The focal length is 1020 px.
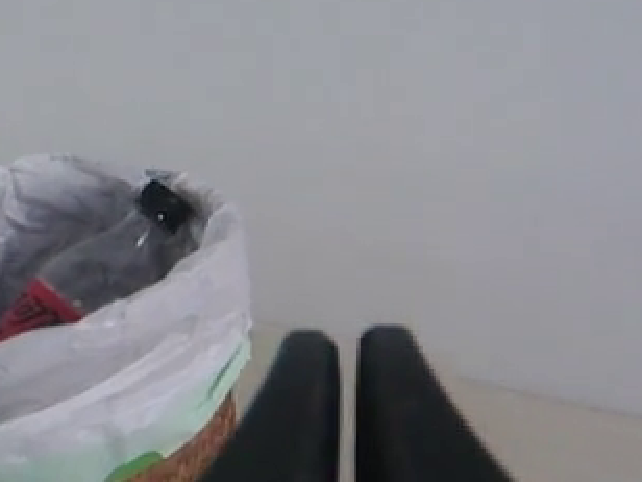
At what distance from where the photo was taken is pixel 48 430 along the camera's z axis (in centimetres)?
45.4

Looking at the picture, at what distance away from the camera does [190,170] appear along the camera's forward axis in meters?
0.897

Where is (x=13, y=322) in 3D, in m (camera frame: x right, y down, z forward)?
(-0.163, 0.042, 0.561)

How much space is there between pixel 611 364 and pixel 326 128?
278 mm

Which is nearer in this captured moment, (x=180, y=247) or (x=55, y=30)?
(x=180, y=247)

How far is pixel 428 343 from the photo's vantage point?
84.2 centimetres

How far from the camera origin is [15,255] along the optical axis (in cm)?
65.4

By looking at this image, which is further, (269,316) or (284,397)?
(269,316)

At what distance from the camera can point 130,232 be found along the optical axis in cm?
59.2

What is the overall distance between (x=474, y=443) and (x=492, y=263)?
697 mm

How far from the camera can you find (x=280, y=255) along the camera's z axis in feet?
2.901

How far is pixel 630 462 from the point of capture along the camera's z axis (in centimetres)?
73.4

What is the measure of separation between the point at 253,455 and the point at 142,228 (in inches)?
19.99

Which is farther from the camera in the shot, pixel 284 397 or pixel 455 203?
pixel 455 203

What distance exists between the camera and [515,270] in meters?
0.771

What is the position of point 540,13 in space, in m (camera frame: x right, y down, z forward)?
(0.148, -0.152, 0.675)

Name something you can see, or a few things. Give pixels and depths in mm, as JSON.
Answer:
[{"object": "bottle", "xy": [94, 263], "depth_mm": 588}]

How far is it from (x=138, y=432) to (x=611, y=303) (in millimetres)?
392
